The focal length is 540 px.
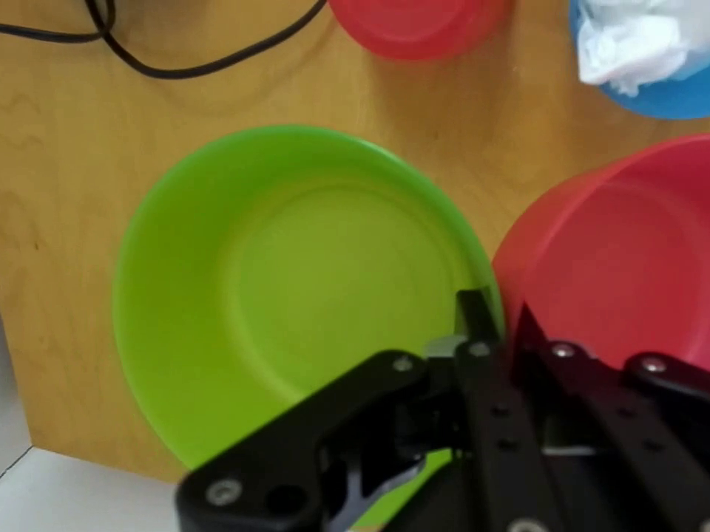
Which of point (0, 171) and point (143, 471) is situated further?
point (143, 471)

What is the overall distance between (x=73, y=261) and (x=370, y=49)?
0.913 ft

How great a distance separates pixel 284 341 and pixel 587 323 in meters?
0.116

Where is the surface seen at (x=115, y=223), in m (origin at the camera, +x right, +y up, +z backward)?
(-0.151, 0.027, -0.354)

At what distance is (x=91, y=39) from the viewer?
295 millimetres

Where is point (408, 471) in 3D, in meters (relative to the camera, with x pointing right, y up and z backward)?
(0.012, -0.047, -0.123)

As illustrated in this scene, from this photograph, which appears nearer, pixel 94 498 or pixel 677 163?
pixel 677 163

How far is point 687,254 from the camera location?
0.193 m

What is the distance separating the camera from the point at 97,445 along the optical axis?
46.6 centimetres

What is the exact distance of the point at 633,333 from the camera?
0.668ft

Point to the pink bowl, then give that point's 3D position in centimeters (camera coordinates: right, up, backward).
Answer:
(685, 243), at (12.0, 0.8, -19.1)

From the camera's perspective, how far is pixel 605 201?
0.186m

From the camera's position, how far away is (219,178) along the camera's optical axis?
174 millimetres

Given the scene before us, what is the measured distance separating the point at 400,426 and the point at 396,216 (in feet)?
0.287

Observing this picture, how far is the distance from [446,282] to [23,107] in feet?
0.930

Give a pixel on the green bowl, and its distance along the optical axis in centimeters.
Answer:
(325, 259), 20.1 centimeters

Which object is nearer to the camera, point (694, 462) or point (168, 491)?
point (694, 462)

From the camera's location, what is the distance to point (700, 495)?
2.82 inches

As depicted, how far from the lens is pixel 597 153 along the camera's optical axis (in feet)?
0.866
